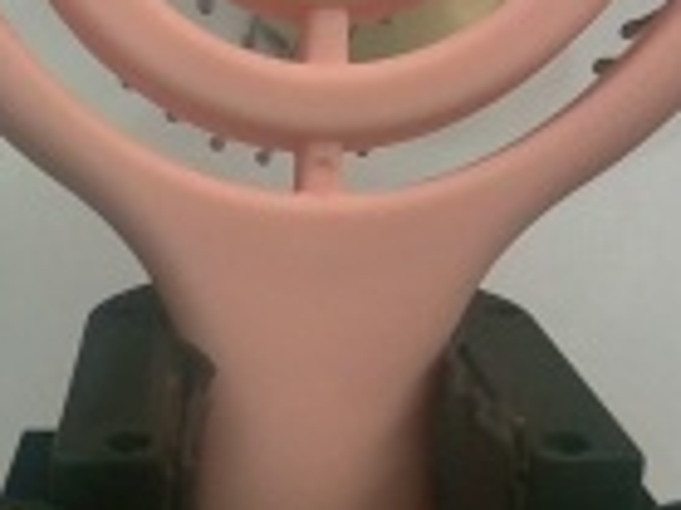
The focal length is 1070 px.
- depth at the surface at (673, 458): 9.7 inches
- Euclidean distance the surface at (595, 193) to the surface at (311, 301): 9.3 inches
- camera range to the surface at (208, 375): 3.1 inches
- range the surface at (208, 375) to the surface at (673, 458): 7.5 inches
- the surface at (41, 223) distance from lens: 11.1 inches
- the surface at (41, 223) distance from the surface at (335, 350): 8.7 inches
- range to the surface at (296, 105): 3.0 inches
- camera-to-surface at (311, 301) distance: 3.1 inches
